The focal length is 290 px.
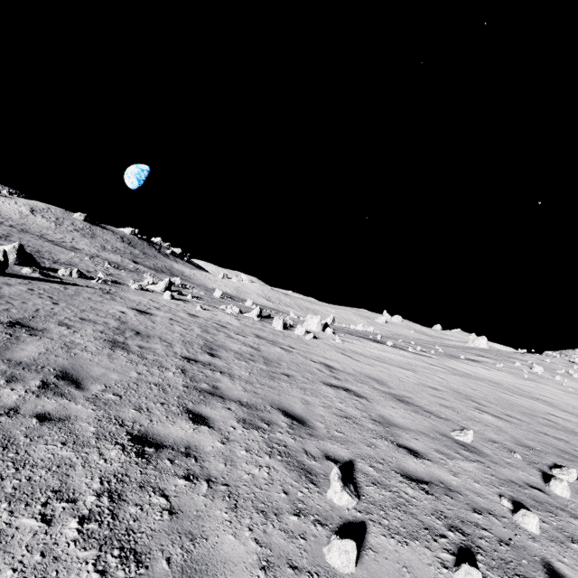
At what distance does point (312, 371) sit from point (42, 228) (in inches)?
2892

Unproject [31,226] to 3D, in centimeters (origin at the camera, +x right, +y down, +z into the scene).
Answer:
(-5010, -1220, 5616)

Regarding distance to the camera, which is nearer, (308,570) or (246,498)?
(308,570)

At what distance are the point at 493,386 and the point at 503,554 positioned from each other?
1389 centimetres

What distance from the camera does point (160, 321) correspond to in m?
11.8

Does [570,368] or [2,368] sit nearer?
[2,368]

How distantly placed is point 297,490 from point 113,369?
440 centimetres

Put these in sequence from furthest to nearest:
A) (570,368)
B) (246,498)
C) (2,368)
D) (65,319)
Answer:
(570,368)
(65,319)
(2,368)
(246,498)

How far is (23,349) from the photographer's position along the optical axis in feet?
18.9

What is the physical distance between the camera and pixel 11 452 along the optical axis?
307 centimetres

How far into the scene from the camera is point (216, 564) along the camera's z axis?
246cm

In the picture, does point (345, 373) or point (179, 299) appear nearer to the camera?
point (345, 373)

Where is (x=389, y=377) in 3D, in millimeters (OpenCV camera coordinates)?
(4061, 3588, 11656)

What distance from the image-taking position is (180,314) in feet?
49.0

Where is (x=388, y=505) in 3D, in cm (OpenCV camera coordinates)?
(133, 287, 384)

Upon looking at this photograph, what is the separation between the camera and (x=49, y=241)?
43.0m

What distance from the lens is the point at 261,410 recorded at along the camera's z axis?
578 centimetres

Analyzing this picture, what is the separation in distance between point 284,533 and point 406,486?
2.39m

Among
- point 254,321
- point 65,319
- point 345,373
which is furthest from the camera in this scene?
point 254,321

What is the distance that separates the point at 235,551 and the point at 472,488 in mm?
4330

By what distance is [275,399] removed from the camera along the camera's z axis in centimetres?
657

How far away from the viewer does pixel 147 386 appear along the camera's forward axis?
555cm

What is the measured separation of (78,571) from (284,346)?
10814 millimetres
